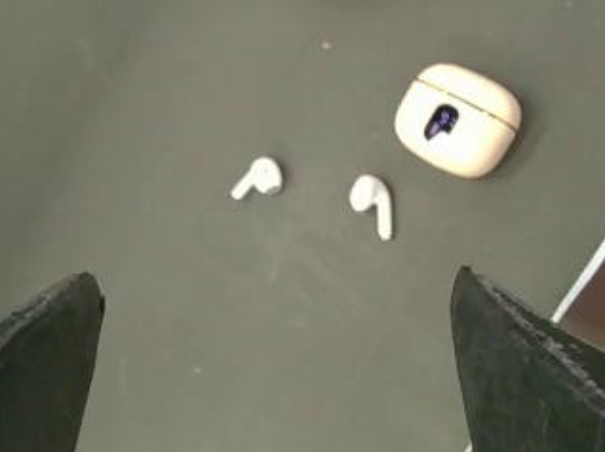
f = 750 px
Q1. i need the depth for the point at (413,384)
(in millimetres) Leave out the unit.
A1. 341

Q2. For this image, determine the depth of the point at (472,177). (in millimetres) Leave out the unit.
A2. 343

Q3. what depth is the point at (86,295) at
(in millimetres) Leave out the unit.
A3. 140

Q4. Work out how far the point at (604,71) is from the point at (86,295). (in millimetres) Leave out the unit.
A4. 264

Q5. Which one's further back, the point at (290,97) or the point at (604,71)?
A5. point at (290,97)

Q6. How much farther from the viewer is the point at (276,71) than the point at (533,219)? (in millimetres) Leave out the unit.
A6. 79

Q7. How far apart, point to point, are the point at (472,177) and the point at (290,97)? (in millimetres) Leave out the unit.
A7. 112

